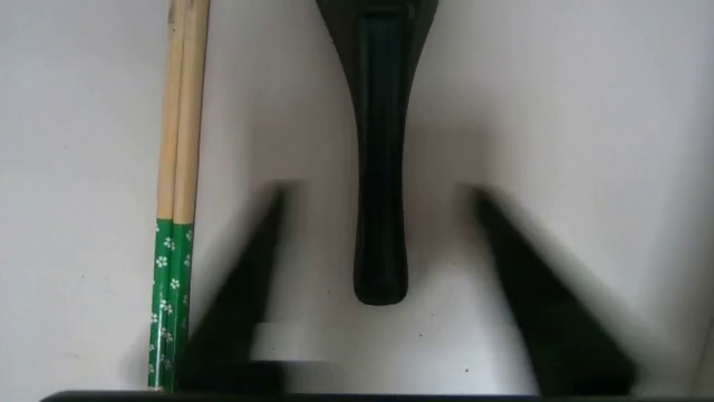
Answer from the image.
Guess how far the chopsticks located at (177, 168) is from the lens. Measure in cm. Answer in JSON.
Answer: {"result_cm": 15}
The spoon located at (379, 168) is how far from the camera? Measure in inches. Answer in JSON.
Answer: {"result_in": 5}
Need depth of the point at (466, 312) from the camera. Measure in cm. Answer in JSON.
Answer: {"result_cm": 16}
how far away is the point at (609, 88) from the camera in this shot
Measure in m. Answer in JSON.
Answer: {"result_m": 0.15}
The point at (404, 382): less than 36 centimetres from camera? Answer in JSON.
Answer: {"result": true}
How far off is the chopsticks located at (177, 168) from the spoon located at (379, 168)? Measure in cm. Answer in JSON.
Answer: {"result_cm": 8}
